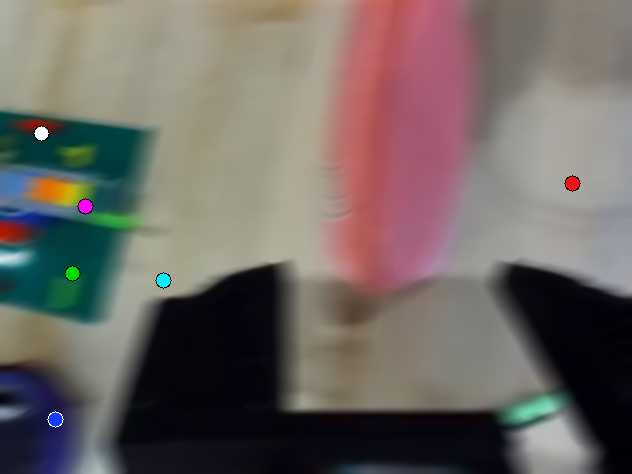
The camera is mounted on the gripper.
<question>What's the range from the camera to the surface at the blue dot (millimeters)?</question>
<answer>Approximately 310 mm</answer>
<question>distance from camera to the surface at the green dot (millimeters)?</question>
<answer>Approximately 372 mm</answer>
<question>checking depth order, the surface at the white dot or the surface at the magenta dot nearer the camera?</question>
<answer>The surface at the magenta dot</answer>
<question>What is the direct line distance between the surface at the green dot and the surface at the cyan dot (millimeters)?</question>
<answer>Approximately 77 mm</answer>
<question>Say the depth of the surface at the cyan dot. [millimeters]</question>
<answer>Approximately 365 mm</answer>
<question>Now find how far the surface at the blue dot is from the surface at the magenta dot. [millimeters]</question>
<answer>Approximately 145 mm</answer>
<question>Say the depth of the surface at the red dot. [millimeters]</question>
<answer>Approximately 343 mm</answer>
